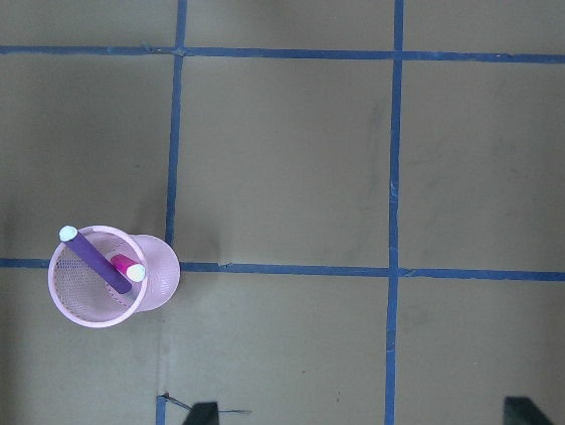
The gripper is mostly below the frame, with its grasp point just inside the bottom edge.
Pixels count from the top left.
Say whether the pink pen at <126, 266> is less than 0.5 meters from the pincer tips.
yes
